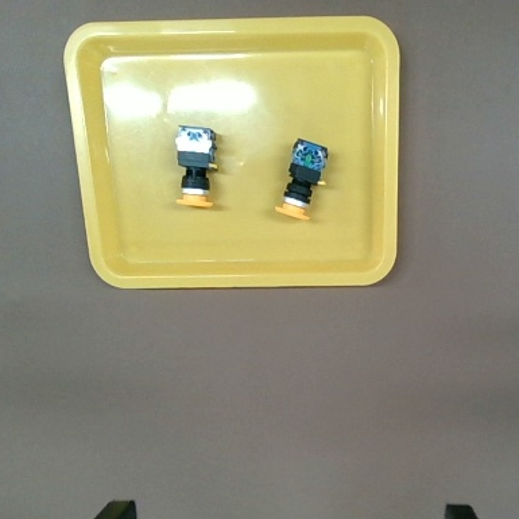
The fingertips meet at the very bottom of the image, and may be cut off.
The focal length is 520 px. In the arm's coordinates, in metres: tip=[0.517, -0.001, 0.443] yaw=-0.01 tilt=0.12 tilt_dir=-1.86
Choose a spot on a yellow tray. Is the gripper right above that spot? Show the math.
Yellow tray: at (233, 275)
Where the gripper would land: (330, 287)
Error right in the image ≈ -0.105 m
Error up in the image ≈ 0.018 m
Image right, in the arm's axes = (cos(yaw), sin(yaw)) = (cos(-0.01), sin(-0.01)) = (1.000, -0.010)
Image up, in the arm's axes = (-sin(yaw), cos(yaw)) = (0.010, 1.000)
Move = error right * image right + error up * image up = -0.105 * (1.000, -0.010) + 0.018 * (0.010, 1.000) = (-0.105, 0.019) m
Goal = tip + move = (0.517, -0.001) + (-0.105, 0.019) = (0.412, 0.018) m
Distance to move = sqrt((-0.105)^2 + 0.019^2) = 0.107 m
Lined up (within 0.02 m)? 0.107 >= 0.02, so no
